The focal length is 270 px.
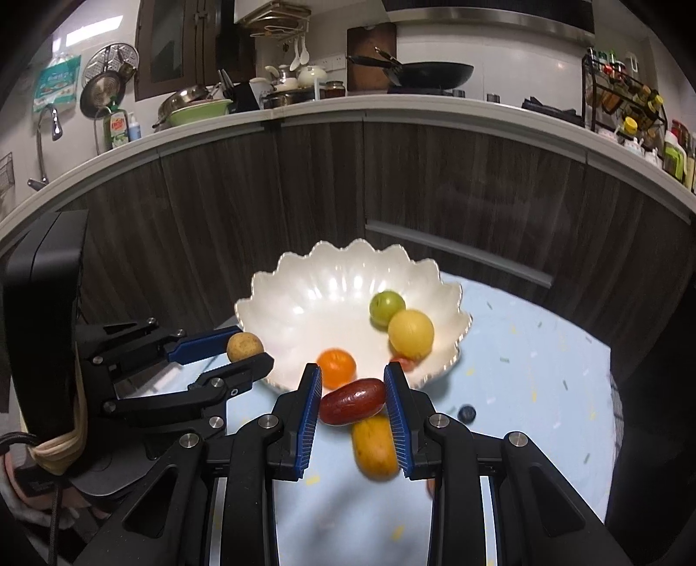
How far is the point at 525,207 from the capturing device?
516mm

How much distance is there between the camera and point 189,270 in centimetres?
75.6

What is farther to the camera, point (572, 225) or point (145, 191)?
point (145, 191)

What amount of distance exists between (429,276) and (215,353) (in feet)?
0.997

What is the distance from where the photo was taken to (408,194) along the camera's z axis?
69.0cm

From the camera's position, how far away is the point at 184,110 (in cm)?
69.2

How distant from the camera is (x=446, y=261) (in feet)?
2.403

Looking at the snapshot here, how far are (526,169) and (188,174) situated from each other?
2.972ft

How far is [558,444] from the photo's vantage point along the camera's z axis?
20.5cm

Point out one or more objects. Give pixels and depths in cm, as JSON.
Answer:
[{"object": "red date", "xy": [353, 401], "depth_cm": 11.0}, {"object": "orange", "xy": [335, 367], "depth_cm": 27.5}]

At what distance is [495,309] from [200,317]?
35.96 inches

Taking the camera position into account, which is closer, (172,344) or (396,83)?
(172,344)

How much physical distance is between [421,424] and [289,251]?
1127 millimetres

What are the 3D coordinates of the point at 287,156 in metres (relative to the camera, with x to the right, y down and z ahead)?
(-0.234, -0.519, 0.853)

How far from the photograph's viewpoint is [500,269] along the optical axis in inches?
25.19

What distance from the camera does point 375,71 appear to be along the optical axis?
3.025 feet

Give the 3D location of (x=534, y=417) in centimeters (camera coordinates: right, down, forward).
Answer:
(21.6, 13.8, 24.1)

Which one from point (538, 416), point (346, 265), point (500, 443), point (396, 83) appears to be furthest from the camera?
point (396, 83)
